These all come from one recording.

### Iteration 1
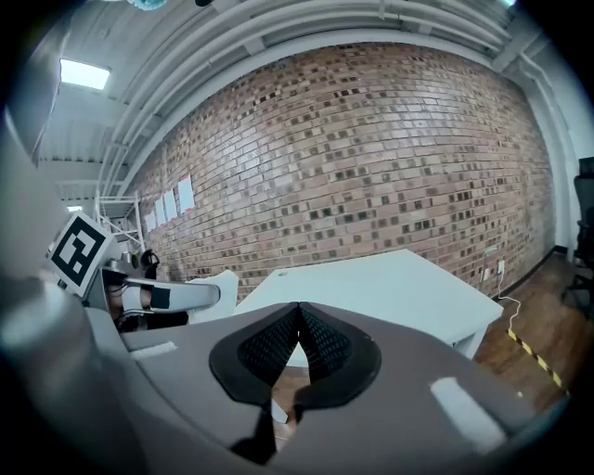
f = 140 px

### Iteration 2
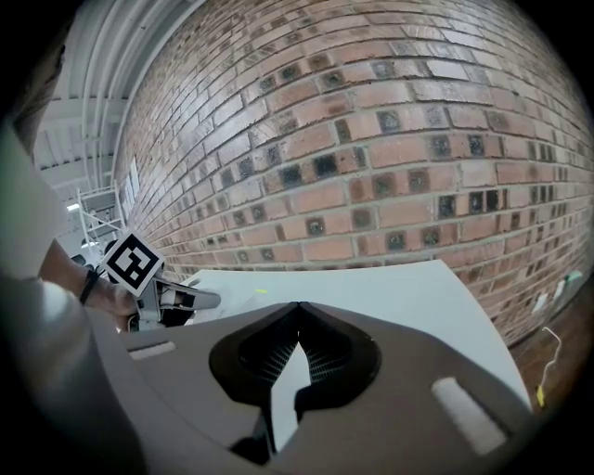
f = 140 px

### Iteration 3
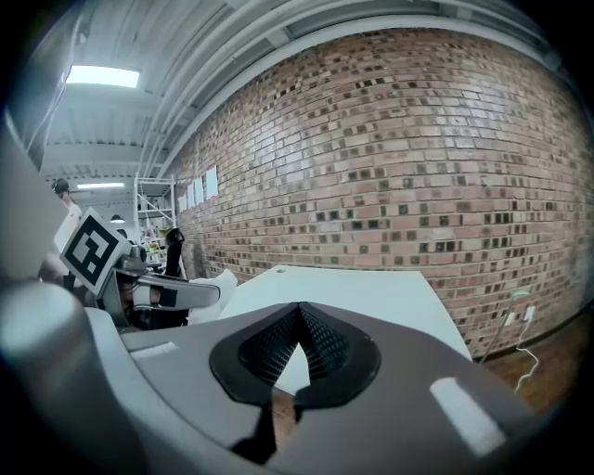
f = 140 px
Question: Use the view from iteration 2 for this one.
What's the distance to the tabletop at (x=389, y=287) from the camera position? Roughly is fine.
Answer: around 22 centimeters

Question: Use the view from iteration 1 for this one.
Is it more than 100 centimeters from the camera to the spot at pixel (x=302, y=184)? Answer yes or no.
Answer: no

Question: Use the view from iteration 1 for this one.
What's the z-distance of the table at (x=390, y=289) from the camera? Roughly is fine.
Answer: around 41 centimeters

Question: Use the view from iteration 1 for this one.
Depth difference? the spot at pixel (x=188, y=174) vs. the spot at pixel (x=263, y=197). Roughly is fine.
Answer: around 14 centimeters

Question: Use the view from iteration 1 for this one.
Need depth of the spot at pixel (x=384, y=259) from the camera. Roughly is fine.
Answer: around 63 centimeters

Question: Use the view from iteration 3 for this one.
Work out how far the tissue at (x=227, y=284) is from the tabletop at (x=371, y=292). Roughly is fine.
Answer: around 48 centimeters

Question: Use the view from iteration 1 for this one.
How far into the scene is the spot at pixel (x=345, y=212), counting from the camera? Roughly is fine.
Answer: around 74 centimeters

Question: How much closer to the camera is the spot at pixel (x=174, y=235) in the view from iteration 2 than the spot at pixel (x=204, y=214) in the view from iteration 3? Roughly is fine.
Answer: 75 centimeters

